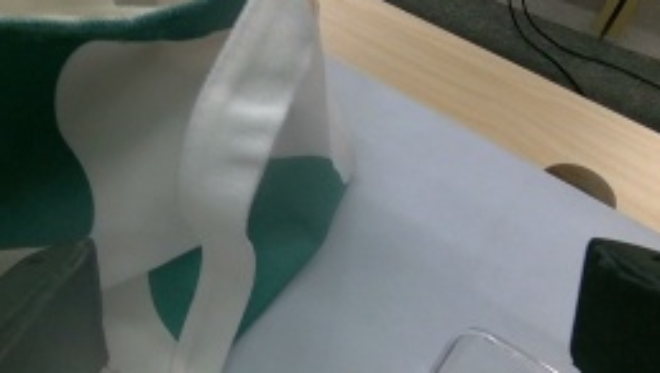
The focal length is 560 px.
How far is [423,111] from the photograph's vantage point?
37.6 centimetres

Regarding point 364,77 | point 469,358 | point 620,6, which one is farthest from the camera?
point 620,6

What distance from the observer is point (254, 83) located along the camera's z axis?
0.148 metres

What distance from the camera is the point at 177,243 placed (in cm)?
22.1

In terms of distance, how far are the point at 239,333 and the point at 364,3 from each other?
0.998 ft

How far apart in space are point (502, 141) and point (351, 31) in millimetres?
146

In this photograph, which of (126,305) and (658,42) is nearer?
(126,305)

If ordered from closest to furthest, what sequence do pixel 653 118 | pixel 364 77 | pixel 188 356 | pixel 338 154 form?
pixel 188 356
pixel 338 154
pixel 364 77
pixel 653 118

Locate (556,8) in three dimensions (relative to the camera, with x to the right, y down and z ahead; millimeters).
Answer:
(566, -445, 1484)

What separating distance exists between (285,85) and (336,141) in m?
0.152

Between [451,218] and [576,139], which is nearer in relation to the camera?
[451,218]

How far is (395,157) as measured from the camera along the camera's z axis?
0.350 m

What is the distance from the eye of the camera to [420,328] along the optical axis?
11.14 inches

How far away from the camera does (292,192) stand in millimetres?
265

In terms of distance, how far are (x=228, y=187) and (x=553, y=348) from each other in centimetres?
20.7

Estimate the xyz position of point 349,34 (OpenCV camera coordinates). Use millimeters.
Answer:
(14, -117, 444)

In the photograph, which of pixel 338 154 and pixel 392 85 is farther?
pixel 392 85

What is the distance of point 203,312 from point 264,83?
0.436ft

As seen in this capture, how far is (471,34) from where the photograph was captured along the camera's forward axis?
4.662 ft

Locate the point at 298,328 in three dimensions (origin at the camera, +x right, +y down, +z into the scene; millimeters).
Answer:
(-16, 72, 278)

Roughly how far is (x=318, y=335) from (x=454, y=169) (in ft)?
0.448

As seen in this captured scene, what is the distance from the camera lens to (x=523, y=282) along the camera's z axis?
30.4 cm

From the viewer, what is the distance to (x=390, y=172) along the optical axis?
0.343 meters
